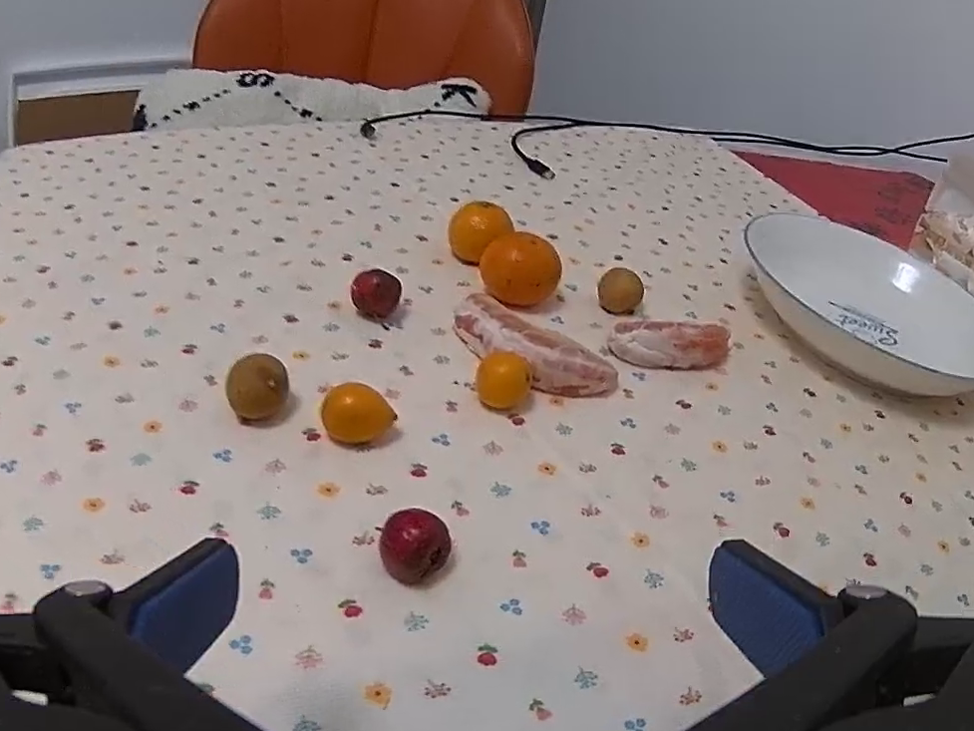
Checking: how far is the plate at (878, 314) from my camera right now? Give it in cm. 48.5 centimetres
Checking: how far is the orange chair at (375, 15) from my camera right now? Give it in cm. 99.9 centimetres
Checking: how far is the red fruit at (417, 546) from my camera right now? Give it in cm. 23.9 centimetres
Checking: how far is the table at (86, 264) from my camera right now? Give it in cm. 37.7 centimetres
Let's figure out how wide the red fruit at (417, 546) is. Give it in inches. 1.0 inches
